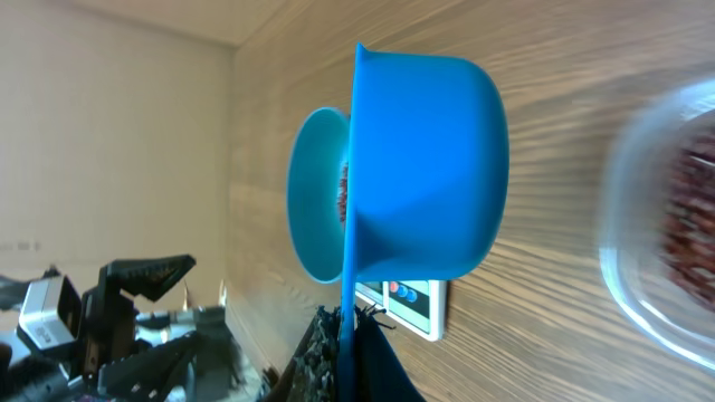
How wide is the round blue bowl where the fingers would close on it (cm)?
6 cm

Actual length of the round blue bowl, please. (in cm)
17 cm

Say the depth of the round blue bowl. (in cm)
42 cm

